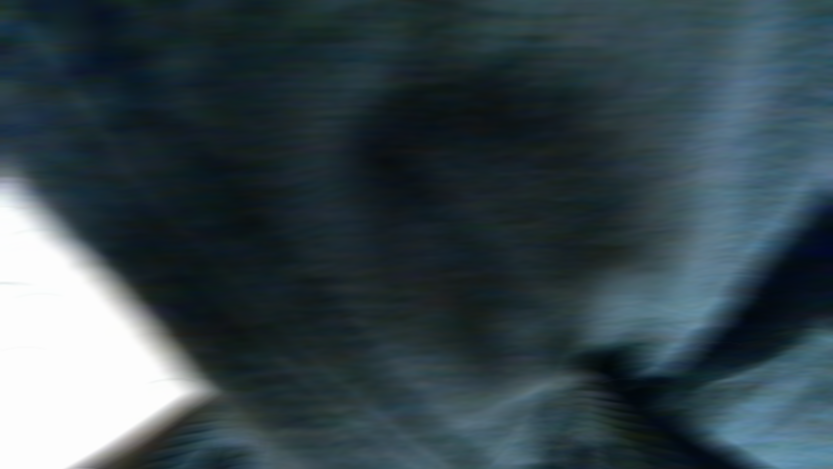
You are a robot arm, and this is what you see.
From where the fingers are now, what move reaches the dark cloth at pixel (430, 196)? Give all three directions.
Right by 3 mm, then up by 49 mm, then back by 9 mm
